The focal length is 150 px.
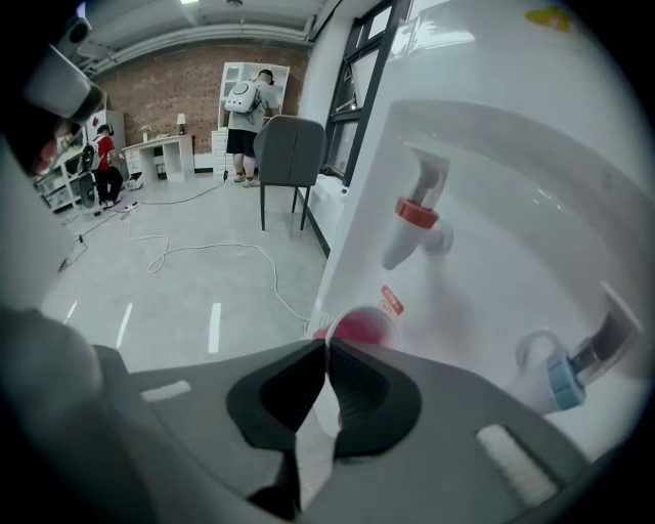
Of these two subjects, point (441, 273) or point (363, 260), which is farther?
point (363, 260)

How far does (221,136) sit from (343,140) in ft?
5.619

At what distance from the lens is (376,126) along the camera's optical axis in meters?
0.104

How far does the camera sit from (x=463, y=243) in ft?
0.287

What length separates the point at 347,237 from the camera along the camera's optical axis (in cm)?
17.0

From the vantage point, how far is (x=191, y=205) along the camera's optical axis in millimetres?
1280

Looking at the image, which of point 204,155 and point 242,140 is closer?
point 242,140

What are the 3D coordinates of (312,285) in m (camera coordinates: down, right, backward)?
(0.136, -0.087, -0.910)

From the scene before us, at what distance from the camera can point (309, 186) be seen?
1057mm

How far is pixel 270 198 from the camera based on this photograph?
1.719 m

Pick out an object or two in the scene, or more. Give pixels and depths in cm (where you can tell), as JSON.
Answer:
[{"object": "grey chair", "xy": [289, 155], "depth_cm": 78.7}, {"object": "white cable", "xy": [205, 247]}, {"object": "white water dispenser", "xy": [512, 155]}, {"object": "red tap", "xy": [415, 218], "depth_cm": 7.6}, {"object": "blue tap", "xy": [558, 382]}, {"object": "red cup", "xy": [360, 331], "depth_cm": 12.9}]

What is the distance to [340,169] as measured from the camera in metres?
1.817

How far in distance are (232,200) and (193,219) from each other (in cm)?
53.3

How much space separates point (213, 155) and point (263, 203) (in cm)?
177.8

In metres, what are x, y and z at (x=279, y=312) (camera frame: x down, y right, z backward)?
(0.250, -0.234, -0.730)

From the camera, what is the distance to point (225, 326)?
60.0 centimetres

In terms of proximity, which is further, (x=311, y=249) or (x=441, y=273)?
(x=311, y=249)

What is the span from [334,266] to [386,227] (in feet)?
0.282
